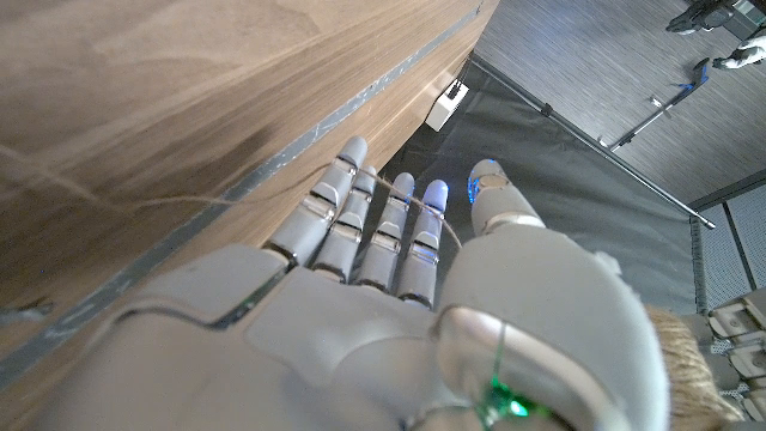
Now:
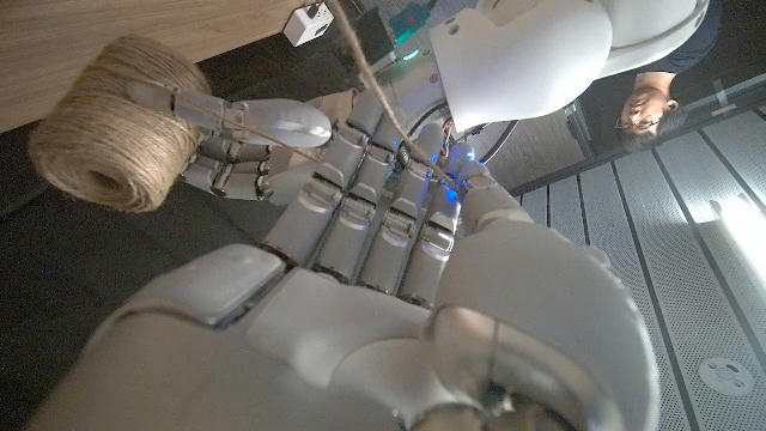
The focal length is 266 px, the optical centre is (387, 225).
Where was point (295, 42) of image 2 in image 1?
[437, 127]
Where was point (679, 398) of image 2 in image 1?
out of view
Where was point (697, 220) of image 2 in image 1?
out of view
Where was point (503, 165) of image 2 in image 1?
[677, 170]
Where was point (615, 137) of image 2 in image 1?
out of view
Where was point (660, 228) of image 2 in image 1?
out of view
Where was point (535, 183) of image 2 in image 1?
[747, 182]
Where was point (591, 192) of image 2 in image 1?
out of view
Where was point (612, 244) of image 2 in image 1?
out of view
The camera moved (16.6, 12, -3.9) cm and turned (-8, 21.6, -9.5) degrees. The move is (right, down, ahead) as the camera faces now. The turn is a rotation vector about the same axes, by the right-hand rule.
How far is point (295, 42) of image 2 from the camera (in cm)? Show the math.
In image 1: (437, 127)
Lens distortion: small, but non-square pixels can throw off triangulation
Depth by eye ≈ 72.4 cm
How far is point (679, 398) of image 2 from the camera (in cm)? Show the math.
In image 1: out of view, so can't triangulate
Depth by eye ≈ 85.6 cm
